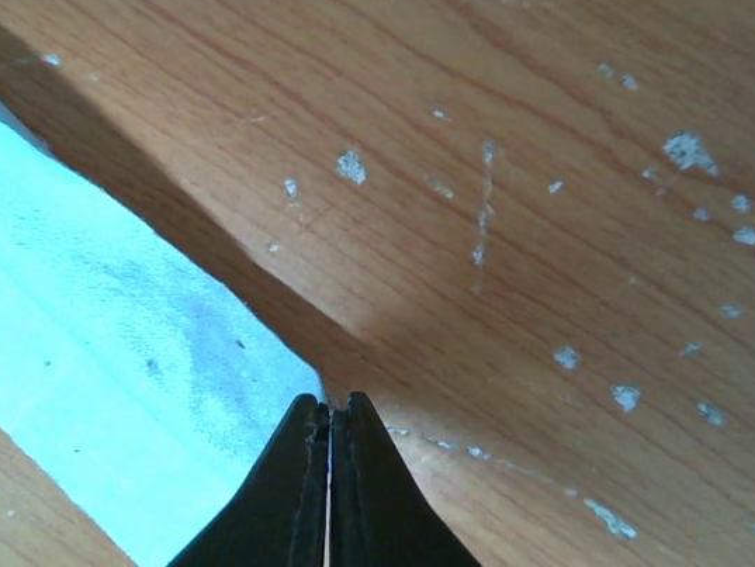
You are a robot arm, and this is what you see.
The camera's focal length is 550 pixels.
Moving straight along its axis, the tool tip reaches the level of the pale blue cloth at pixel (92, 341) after 0.9 inches.
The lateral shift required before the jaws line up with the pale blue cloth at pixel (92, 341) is 2.0 inches to the left.
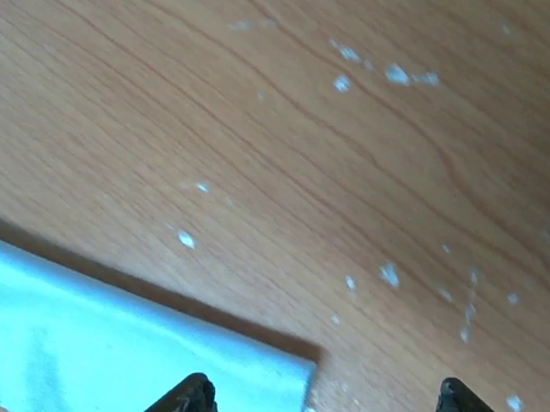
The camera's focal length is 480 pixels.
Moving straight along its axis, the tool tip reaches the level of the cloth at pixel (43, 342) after 2.5 inches.
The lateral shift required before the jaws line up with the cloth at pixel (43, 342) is 4.0 inches to the left.
